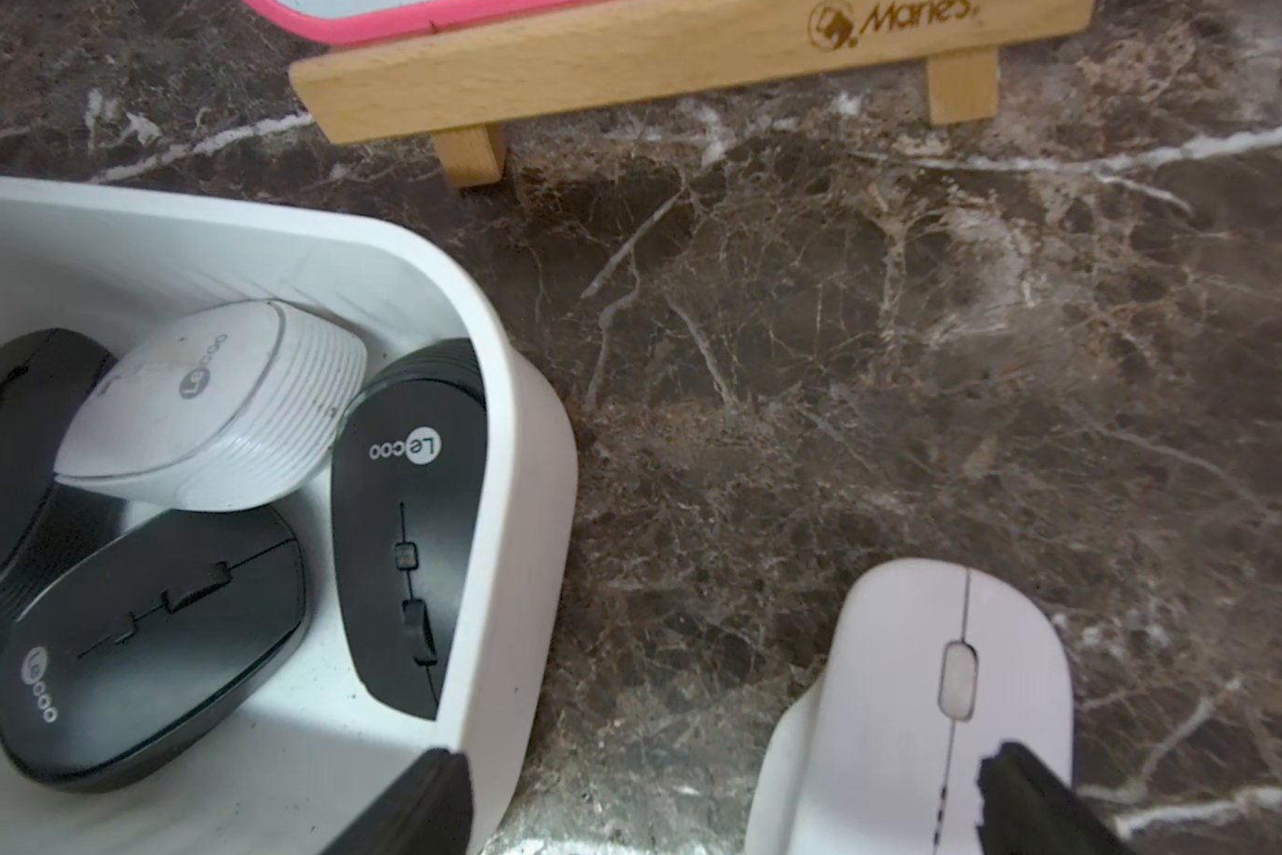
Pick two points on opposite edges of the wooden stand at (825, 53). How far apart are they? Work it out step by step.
Actual size ≈ 18.9 cm
Edges: (338, 144), (1094, 3)
Size in the image = sqrt((1094 - 338)^2 + (144 - 3)^2) = 769 px
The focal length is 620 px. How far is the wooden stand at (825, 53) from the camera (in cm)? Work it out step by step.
Distance = focal length * actual size / size in the image = 620 * 18.9 / 769 = 15.2 cm
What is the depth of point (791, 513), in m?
0.178
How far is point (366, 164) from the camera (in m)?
0.224
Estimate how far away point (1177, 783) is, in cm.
15.1
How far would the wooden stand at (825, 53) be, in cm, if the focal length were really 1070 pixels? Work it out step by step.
Distance = focal length * actual size / size in the image = 1070 * 18.9 / 769 = 26.3 cm
